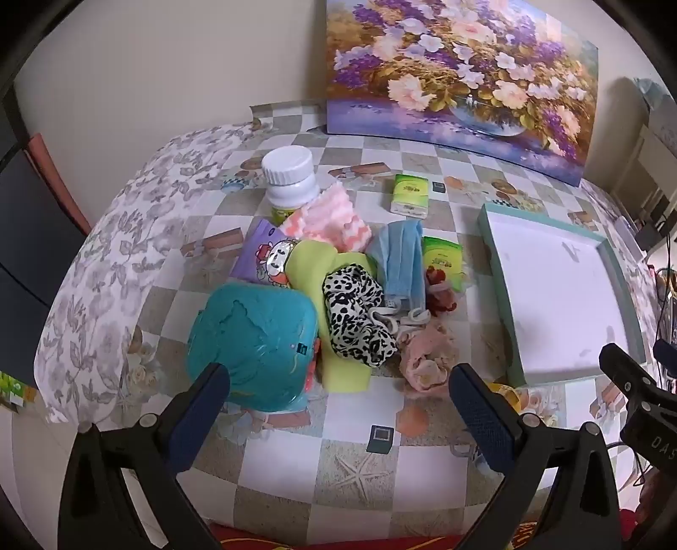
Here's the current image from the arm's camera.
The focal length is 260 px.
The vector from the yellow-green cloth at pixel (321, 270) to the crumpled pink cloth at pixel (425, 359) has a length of 0.120 m.
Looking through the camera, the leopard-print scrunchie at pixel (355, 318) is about 0.210 m away.
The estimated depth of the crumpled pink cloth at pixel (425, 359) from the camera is 0.206 m.
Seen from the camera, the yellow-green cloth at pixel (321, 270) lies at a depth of 0.231 m.
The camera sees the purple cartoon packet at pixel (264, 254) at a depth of 0.233 m.
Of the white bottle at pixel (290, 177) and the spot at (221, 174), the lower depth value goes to the white bottle at pixel (290, 177).
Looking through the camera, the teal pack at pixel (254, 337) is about 0.154 m away.
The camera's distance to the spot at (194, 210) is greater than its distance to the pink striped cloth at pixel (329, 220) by 0.061 m.
